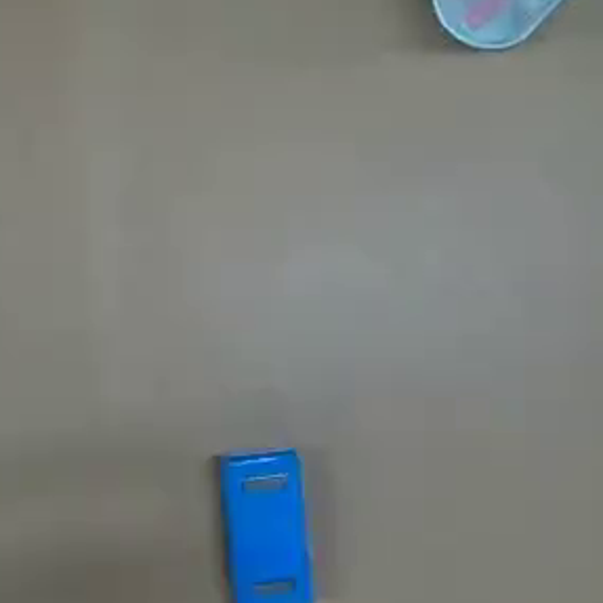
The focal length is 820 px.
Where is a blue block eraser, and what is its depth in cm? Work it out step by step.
Location: (259, 482)
Edge pixels: (227, 535), (304, 527)
Apparent span = √((304 − 227)² + (535 − 527)²) = 77 px
Physical span ≈ 5.2 cm
Depth = focal length × physical span / apparent span = 820 × 5.2 / 77 = 55.4 cm
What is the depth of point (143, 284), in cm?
57.3
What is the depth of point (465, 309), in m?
0.572
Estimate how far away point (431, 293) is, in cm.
57.2
